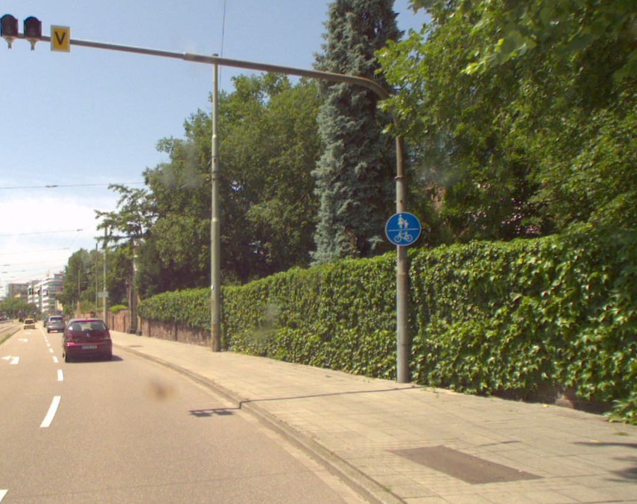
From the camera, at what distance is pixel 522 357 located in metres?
9.27

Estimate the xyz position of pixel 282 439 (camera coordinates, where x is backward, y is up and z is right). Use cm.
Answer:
(-694, -219, -45)

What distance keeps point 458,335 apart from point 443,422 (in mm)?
2731

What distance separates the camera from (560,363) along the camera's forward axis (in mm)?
8748

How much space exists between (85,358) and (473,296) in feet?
47.2

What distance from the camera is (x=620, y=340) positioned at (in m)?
8.11

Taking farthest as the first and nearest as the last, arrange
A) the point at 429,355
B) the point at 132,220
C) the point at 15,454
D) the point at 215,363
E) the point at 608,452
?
the point at 132,220, the point at 215,363, the point at 429,355, the point at 608,452, the point at 15,454

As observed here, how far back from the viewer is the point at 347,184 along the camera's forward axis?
16.7 metres

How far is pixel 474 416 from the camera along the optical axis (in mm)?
8187

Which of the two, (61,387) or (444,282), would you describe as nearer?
(444,282)

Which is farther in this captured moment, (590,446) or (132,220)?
(132,220)

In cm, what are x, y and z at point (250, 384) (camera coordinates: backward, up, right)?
(-1139, -255, -136)

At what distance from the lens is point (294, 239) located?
29820 millimetres

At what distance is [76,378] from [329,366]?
6.21 metres

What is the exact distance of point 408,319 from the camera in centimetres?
1166

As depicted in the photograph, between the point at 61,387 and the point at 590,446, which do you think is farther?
the point at 61,387

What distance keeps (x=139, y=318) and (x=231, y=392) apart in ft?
95.2

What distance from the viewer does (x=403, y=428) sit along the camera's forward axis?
7331 millimetres

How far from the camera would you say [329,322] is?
46.0 feet

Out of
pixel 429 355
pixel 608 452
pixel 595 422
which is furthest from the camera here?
pixel 429 355

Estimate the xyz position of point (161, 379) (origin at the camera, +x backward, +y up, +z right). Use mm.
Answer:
(-12936, -2887, -3599)

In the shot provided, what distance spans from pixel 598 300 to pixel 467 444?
2811mm

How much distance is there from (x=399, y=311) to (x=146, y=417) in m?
5.36
